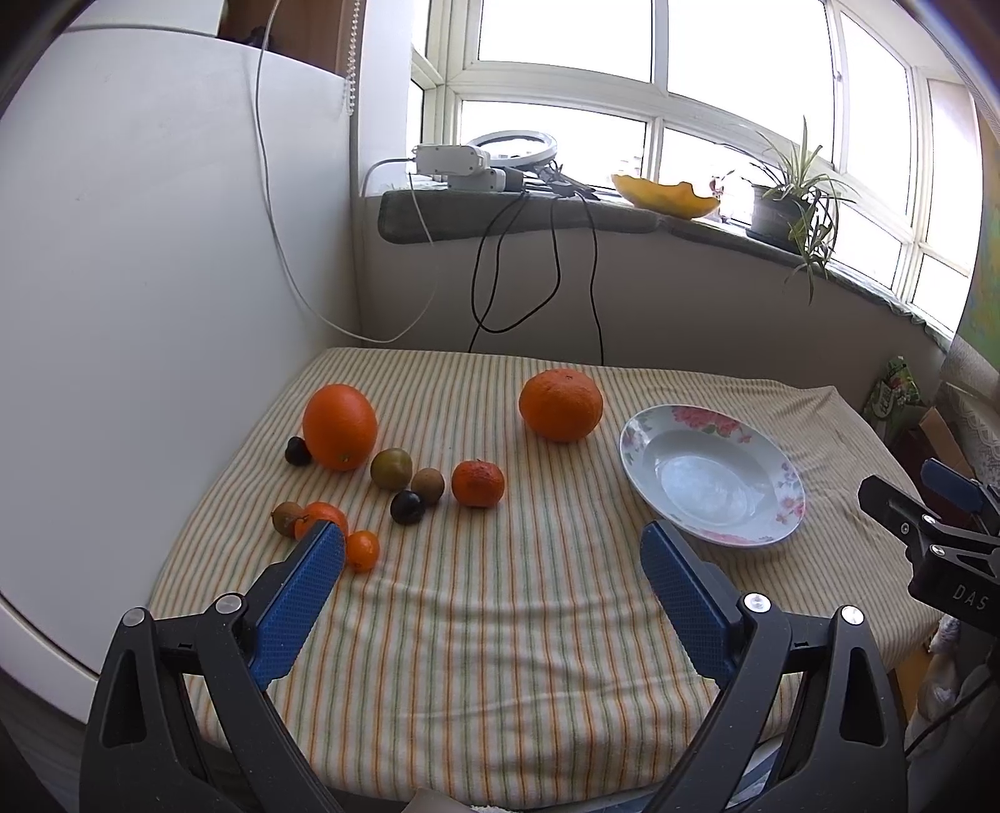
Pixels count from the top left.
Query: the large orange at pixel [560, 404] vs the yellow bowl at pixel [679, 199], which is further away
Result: The yellow bowl
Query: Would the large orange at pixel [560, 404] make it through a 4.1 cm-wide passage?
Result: No
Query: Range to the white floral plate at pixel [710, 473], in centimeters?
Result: Approx. 30.7 cm
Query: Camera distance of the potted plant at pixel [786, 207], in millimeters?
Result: Approx. 439 mm
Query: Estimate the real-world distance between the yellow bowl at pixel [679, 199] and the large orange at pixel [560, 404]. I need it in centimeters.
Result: Approx. 41.8 cm
